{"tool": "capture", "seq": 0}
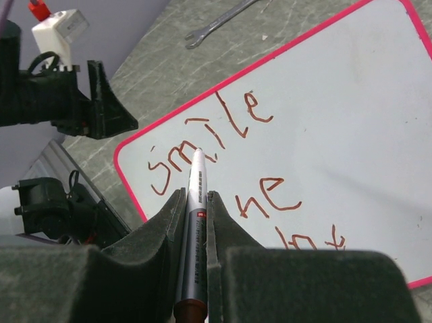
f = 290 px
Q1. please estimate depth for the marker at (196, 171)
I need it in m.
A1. 0.160 m

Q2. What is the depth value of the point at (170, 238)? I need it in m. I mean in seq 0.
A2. 0.086 m

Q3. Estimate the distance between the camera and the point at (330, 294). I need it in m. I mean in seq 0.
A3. 0.031 m

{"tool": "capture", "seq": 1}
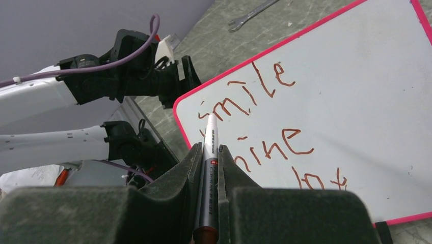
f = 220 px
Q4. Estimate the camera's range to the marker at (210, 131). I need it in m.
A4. 0.159 m

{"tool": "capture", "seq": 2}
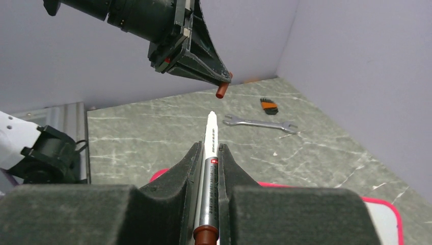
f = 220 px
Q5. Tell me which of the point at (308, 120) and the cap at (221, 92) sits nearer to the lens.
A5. the cap at (221, 92)

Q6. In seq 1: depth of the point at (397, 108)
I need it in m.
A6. 0.268 m

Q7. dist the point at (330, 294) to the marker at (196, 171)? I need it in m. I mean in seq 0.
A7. 0.132 m

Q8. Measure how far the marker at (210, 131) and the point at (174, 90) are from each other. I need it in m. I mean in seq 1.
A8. 0.344 m

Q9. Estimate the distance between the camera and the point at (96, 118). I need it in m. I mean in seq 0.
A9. 0.374 m

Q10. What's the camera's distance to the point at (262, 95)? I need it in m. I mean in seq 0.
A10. 0.307 m

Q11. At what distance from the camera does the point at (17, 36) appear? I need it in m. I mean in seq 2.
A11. 0.487 m

